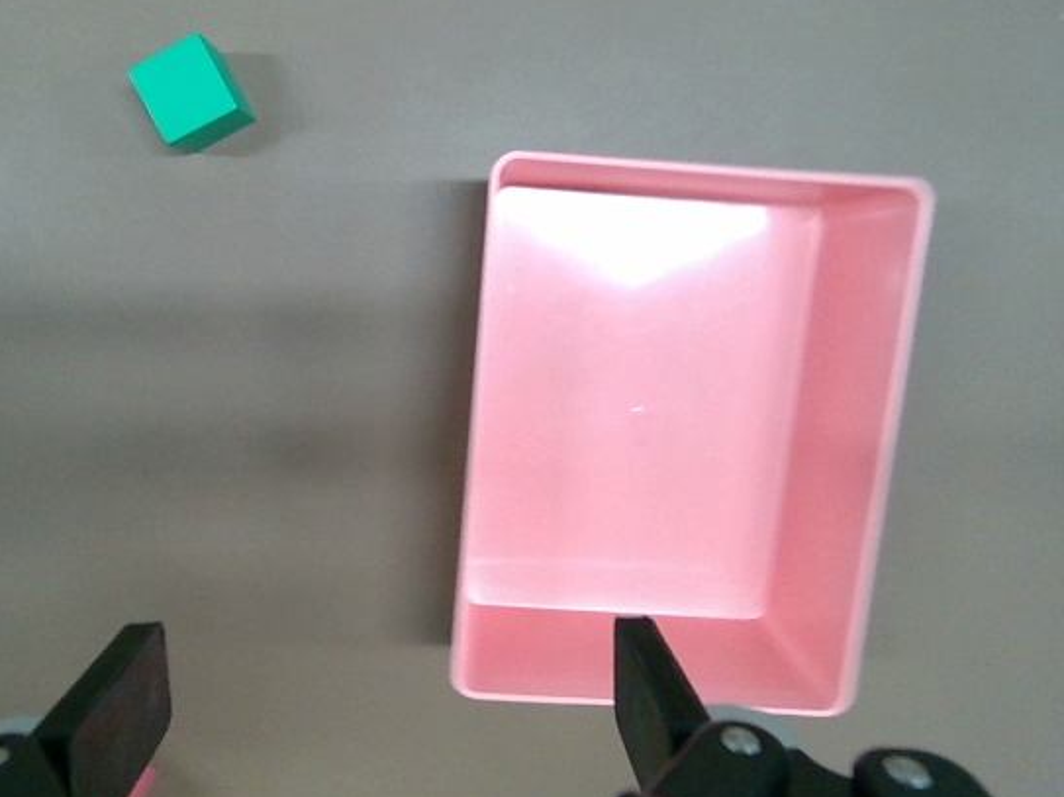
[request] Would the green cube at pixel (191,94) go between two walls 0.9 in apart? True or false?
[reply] false
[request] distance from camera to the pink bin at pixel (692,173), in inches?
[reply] about 16.1 in
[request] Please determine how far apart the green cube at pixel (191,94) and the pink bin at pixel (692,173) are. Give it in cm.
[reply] about 29.2 cm
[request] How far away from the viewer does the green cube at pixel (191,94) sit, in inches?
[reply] about 17.6 in
